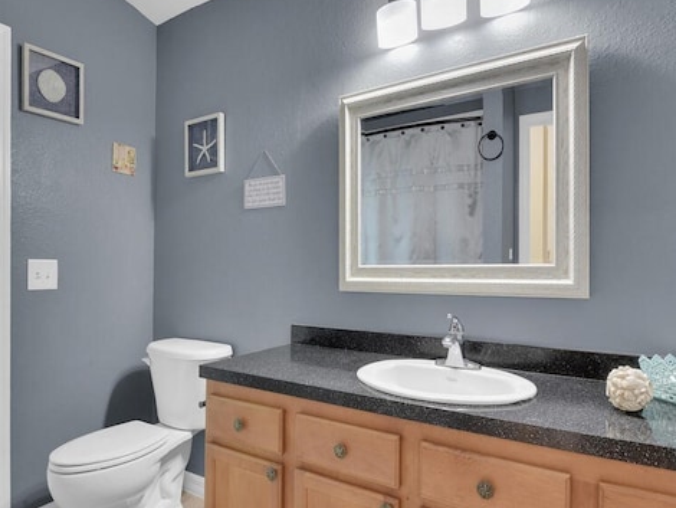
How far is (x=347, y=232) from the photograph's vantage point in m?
1.74

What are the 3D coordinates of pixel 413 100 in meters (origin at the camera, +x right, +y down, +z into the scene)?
(0.27, -0.55, 1.63)

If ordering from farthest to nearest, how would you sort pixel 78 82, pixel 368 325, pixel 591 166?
pixel 78 82
pixel 368 325
pixel 591 166

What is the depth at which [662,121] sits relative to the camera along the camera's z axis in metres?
1.27

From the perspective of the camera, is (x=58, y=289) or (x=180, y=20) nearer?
(x=58, y=289)

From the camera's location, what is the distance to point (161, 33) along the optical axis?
2.42 meters

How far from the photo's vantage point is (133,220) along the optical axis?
2.29m

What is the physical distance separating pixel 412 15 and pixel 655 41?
731 millimetres

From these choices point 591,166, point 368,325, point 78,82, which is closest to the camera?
point 591,166

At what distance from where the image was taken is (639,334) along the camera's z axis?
4.18 ft

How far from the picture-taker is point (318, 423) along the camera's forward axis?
119 centimetres

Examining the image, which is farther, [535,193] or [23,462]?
[23,462]

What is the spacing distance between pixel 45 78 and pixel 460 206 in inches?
72.9

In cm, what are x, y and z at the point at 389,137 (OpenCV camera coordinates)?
(19, -43, 169)

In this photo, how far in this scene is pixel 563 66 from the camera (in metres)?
1.39

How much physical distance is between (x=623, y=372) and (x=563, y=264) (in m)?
0.42

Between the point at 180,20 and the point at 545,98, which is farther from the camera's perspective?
the point at 180,20

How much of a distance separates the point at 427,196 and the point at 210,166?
112 centimetres

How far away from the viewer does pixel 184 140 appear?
2280mm

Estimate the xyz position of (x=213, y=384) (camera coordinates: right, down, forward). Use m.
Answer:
(-0.41, 0.43, 1.40)

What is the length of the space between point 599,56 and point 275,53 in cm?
126

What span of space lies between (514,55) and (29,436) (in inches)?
94.1

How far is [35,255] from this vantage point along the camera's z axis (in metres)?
1.87
